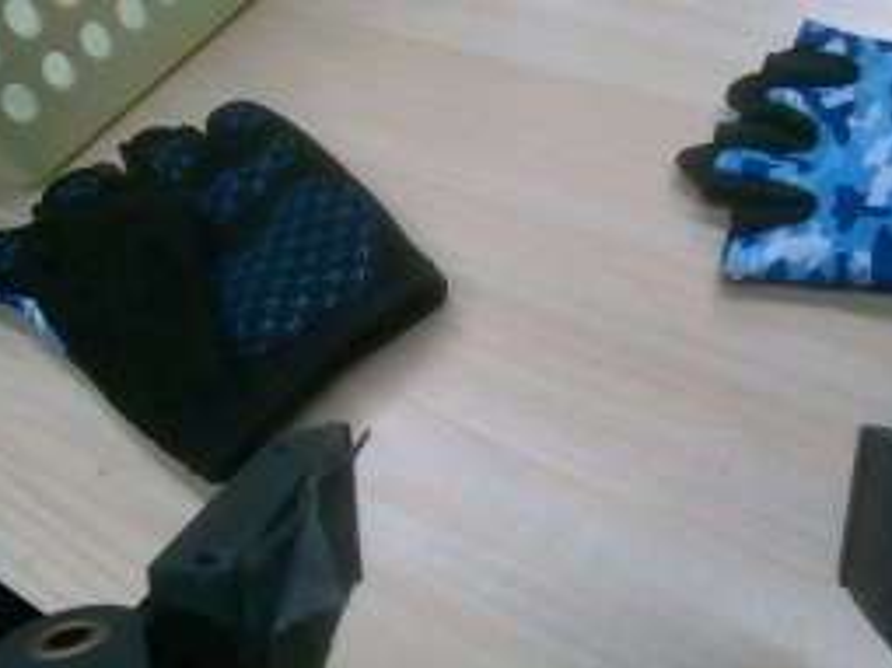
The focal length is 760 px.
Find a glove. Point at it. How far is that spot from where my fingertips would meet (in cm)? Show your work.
Where the fingertips would meet: at (590, 464), depth ≈ 11.2 cm
Glove: at (215, 271), depth ≈ 18.2 cm
Ahead = object depth − fingertip depth = 18.2 − 11.2 = 7.0 cm
Right of the fingertips ≈ -8.4 cm
Down from the fingertips ≈ -4.2 cm
Straight-line distance = √(ahead² + right² + down²) = √(7.0² + (-8.4)² + (-4.2)²) = 11.7 cm
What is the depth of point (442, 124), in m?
0.22
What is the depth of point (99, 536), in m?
0.16
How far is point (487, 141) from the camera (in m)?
0.21
